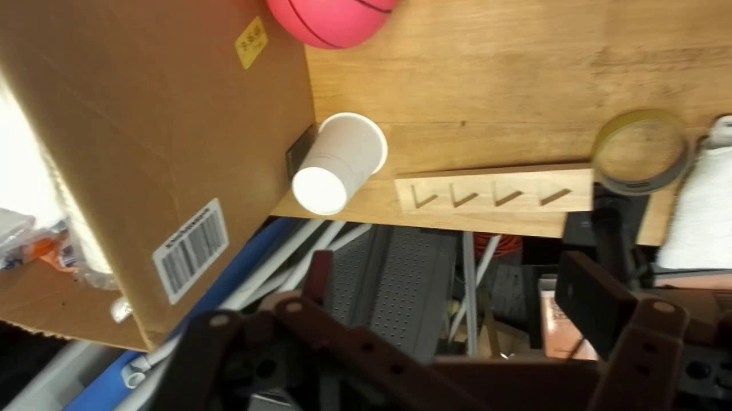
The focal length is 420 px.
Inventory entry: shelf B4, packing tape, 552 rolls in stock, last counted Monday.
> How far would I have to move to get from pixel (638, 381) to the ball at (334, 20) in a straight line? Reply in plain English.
The distance of pixel (638, 381) from the ball at (334, 20) is about 339 mm.
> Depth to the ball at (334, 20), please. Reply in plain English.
The depth of the ball at (334, 20) is 350 mm.
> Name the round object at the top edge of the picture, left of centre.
a pink ball
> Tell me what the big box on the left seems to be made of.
brown cardboard
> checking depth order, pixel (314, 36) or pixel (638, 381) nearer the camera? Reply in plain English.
Between pixel (314, 36) and pixel (638, 381), the one closer to the camera is pixel (638, 381).
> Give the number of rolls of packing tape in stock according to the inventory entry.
552 rolls
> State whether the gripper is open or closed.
The gripper is open.
